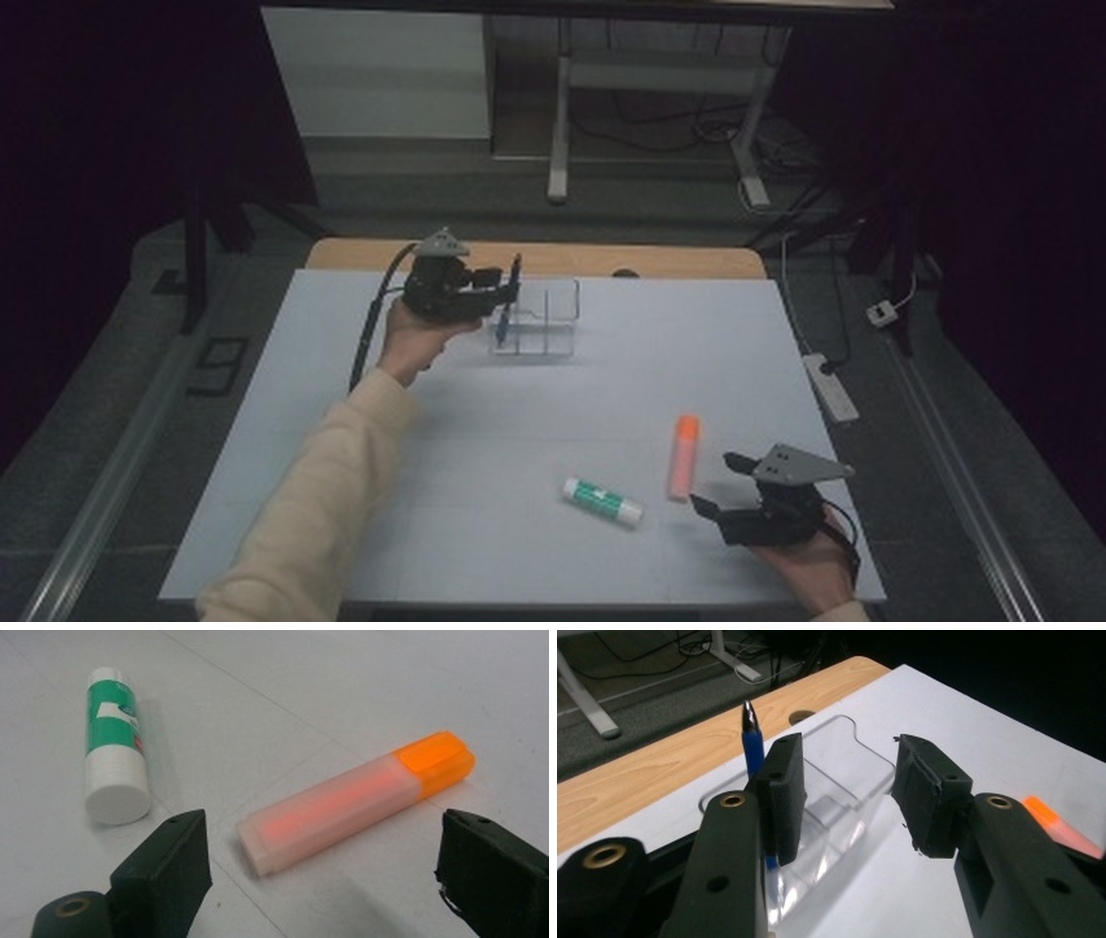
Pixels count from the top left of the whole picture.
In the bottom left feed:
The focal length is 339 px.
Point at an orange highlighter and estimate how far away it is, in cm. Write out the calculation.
Location: (353, 801)
Opposite edges: (345, 772), (369, 825)
Apparent size = sqrt((369 - 345)**2 + (825 - 772)**2) = 58 px
True size ~ 2.7 cm
Depth = focal length * true size / apparent size = 339 * 2.7 / 58 = 15.8 cm
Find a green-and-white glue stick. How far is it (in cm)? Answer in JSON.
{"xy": [114, 742], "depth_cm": 15.1}
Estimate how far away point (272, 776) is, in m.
0.172
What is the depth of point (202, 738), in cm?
19.0
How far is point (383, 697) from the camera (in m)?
0.212
